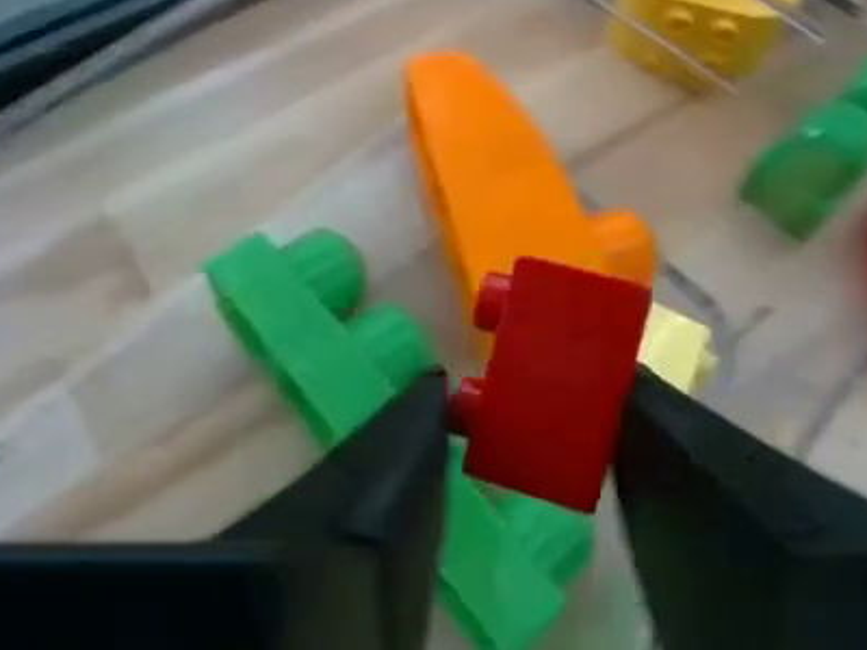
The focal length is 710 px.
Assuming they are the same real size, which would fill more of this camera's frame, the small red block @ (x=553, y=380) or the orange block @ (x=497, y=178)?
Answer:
The small red block.
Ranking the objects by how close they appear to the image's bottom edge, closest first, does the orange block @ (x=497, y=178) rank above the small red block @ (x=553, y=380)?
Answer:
No.
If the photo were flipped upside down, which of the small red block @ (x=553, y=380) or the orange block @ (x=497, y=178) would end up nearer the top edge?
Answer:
The small red block.
